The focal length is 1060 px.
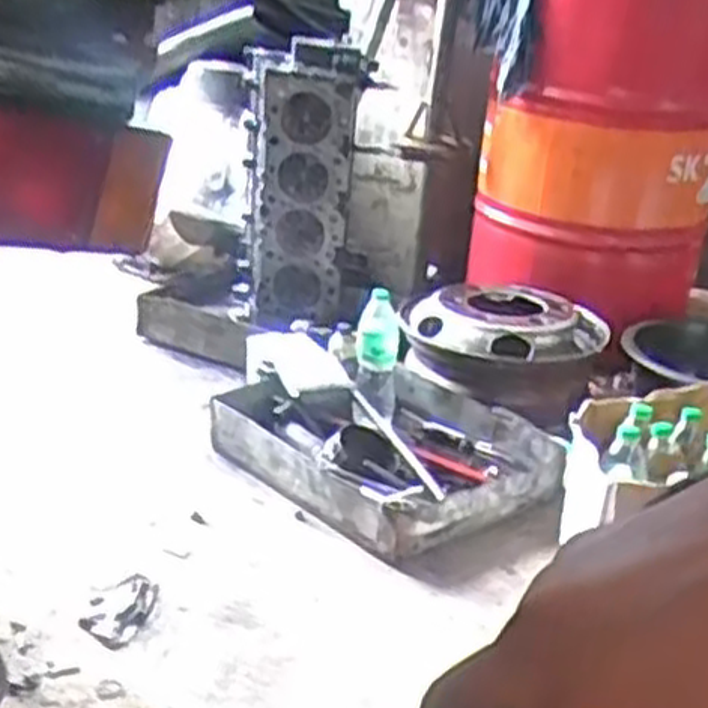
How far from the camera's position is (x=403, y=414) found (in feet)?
6.100

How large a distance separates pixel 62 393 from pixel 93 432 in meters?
0.181

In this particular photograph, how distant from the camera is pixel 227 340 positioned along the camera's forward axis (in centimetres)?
207.3

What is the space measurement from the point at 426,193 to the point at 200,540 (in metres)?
0.959

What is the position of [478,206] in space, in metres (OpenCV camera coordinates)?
(0.247, -0.289, 2.122)

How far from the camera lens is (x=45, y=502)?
160.7 cm

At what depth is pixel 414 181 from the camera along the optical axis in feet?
7.102

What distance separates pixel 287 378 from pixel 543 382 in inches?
17.38

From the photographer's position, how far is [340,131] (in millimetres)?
1926

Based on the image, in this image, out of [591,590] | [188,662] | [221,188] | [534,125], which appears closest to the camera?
[591,590]

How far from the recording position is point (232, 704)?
4.037 ft

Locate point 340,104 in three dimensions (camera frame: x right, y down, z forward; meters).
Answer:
(-0.023, -0.430, 1.889)

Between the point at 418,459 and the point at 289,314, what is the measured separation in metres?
0.547

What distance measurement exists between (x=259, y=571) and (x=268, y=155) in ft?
2.753

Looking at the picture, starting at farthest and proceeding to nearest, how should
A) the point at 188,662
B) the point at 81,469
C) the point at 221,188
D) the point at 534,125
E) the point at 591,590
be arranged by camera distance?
1. the point at 221,188
2. the point at 534,125
3. the point at 81,469
4. the point at 188,662
5. the point at 591,590

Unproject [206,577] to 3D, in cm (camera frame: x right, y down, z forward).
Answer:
(-20.2, 30.7, 144.2)

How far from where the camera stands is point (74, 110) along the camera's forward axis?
0.975 m

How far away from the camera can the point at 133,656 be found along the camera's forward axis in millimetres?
1304

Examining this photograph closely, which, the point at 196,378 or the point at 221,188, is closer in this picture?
the point at 196,378

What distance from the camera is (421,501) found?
1553 millimetres

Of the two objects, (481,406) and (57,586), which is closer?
(57,586)

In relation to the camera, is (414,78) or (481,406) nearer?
(481,406)

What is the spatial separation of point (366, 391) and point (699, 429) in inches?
23.14
